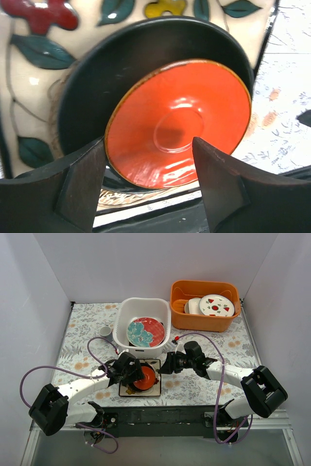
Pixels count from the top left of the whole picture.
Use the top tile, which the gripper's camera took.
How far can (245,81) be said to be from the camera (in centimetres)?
14.7

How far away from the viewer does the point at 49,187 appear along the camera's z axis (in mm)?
63

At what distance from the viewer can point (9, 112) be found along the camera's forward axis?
0.376ft

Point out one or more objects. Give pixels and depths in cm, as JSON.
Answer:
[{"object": "dark plate", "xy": [121, 64], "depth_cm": 11.8}, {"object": "small red plate", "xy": [178, 121], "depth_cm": 14.2}]

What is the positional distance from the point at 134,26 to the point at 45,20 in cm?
5.1

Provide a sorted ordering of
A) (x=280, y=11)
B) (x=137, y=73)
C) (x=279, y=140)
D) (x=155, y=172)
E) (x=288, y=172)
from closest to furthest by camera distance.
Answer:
(x=137, y=73)
(x=155, y=172)
(x=280, y=11)
(x=279, y=140)
(x=288, y=172)

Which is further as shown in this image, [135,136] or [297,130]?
[297,130]

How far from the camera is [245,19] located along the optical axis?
16.0cm

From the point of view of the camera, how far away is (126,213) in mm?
222

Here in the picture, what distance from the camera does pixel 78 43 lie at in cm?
12.2

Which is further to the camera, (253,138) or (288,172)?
(288,172)

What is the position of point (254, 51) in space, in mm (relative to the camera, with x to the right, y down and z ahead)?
(95, -62, 175)

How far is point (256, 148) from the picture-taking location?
0.909ft

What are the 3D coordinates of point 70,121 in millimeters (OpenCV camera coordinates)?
(-52, 2, 122)

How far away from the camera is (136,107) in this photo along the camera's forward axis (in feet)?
0.406

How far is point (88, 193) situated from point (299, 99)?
30.2 cm

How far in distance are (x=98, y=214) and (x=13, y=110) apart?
12.4 centimetres

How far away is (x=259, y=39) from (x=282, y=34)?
0.185ft
